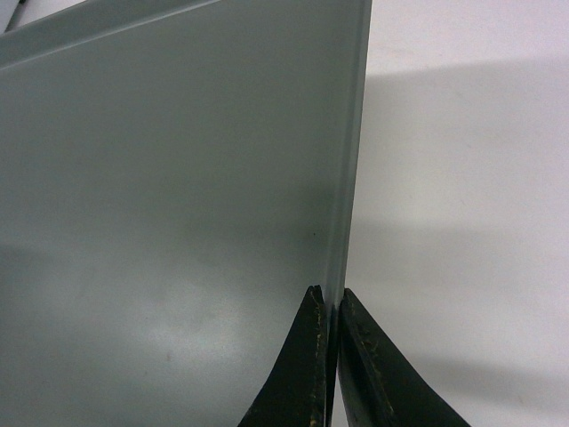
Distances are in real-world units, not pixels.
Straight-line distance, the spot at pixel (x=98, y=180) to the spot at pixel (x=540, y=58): 0.280 meters.
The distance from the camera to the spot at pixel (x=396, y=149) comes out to 0.254 meters.
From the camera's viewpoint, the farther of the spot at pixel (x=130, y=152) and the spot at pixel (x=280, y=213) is the spot at pixel (x=130, y=152).
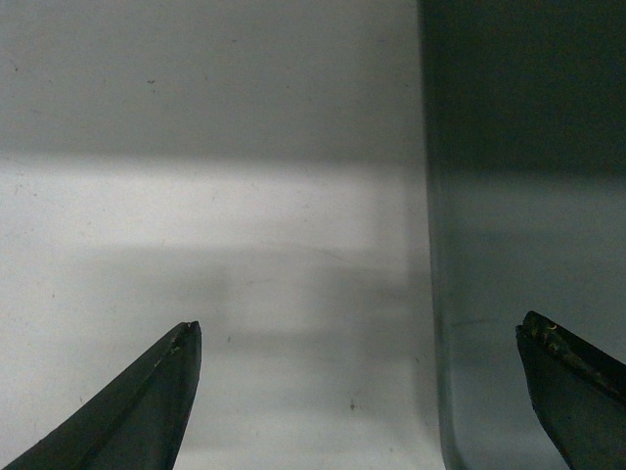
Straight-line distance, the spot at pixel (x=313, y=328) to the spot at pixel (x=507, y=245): 0.076 meters.
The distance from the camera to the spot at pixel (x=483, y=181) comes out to 0.148 meters.
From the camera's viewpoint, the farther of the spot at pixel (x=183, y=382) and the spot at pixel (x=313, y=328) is the spot at pixel (x=313, y=328).
